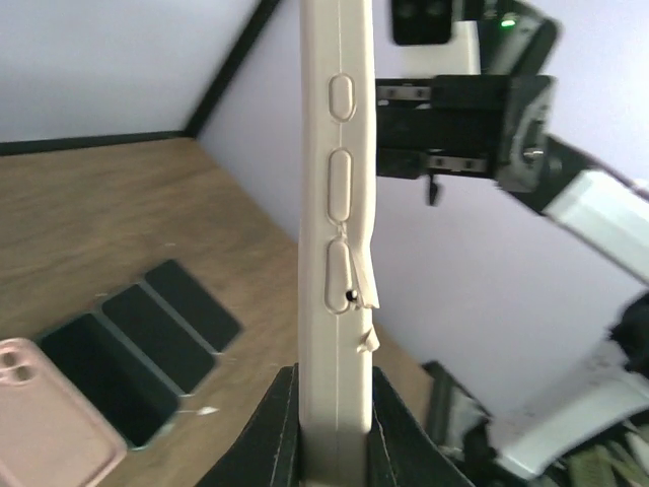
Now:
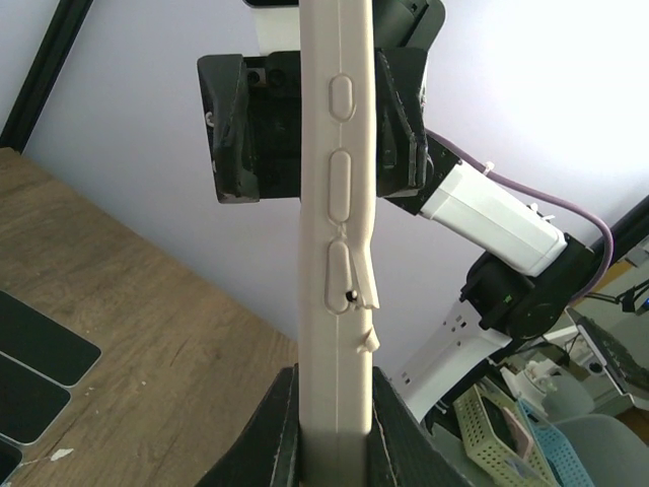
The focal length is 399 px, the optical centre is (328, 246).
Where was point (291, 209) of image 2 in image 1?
[425, 221]
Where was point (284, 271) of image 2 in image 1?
[408, 281]
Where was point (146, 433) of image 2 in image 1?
hidden
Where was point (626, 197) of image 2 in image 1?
out of view
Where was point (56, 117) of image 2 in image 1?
[227, 114]
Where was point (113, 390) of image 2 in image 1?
[249, 364]
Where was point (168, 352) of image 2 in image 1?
[296, 340]
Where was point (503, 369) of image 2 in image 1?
[635, 436]
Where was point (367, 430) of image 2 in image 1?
on the gripper
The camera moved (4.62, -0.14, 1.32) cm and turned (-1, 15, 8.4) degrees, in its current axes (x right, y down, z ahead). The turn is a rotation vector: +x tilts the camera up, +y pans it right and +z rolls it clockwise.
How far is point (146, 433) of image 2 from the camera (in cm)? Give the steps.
Match in image 1: hidden, so can't triangulate
Estimated depth ~ 46.1 cm
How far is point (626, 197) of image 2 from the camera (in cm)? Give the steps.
Match in image 1: out of view, so can't triangulate
Estimated depth ~ 72.1 cm
